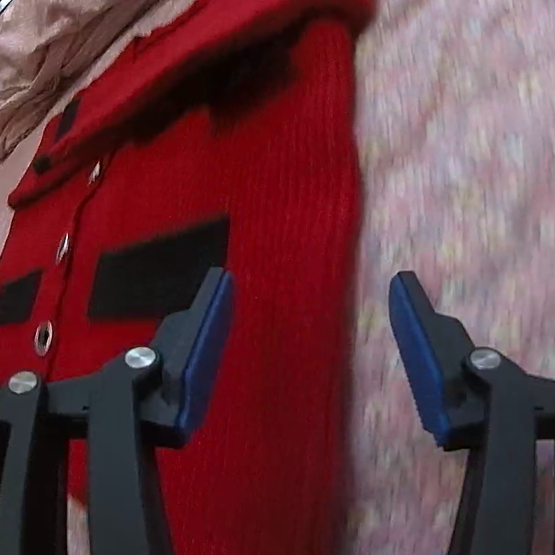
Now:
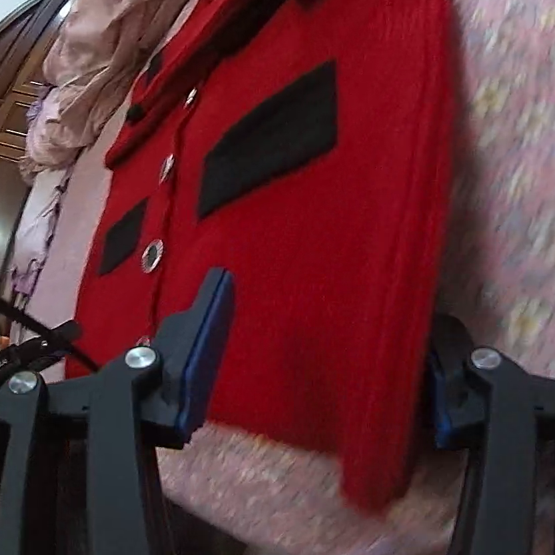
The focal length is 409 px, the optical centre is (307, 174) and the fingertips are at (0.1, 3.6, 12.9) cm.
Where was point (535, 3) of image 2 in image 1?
[440, 224]
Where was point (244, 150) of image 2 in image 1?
[135, 271]
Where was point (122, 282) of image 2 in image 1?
[15, 347]
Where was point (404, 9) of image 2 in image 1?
[308, 185]
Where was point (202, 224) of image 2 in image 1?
[94, 329]
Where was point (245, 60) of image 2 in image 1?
[150, 159]
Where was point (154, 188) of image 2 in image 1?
[49, 263]
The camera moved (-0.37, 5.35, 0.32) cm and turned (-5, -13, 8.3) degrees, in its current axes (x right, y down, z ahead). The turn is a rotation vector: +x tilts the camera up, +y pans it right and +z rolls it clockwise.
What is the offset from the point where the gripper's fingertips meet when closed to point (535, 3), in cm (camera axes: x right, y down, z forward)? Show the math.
In image 1: (440, 224)
Lens distortion: too large to triangulate
Depth by eye ≈ 11.2 cm
Right of the camera ≈ 7.6 cm
Down from the camera ≈ -5.7 cm
From the fingertips = (right, down, depth) − fingertips = (7.6, -5.7, 11.2) − (0.1, 3.6, 12.9) = (7.5, -9.3, -1.7) cm
Would closing now pinch that exact spot? no
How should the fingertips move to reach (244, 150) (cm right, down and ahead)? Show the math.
In image 1: (135, 271)
Lens distortion: too large to triangulate
Depth by eye ≈ 20.9 cm
Right of the camera = (x − centre x) × depth / focal length = (244 − 307) × 20.9 / 409 = -3.2 cm
Down from the camera = (y − centre y) × depth / focal length = (150 − 174) × 20.9 / 409 = -1.2 cm
From the fingertips = (right, down, depth) − fingertips = (-3.2, -1.2, 20.9) − (0.1, 3.6, 12.9) = (-3.3, -4.8, 8.0) cm
Would closing now pinch that exact spot? no
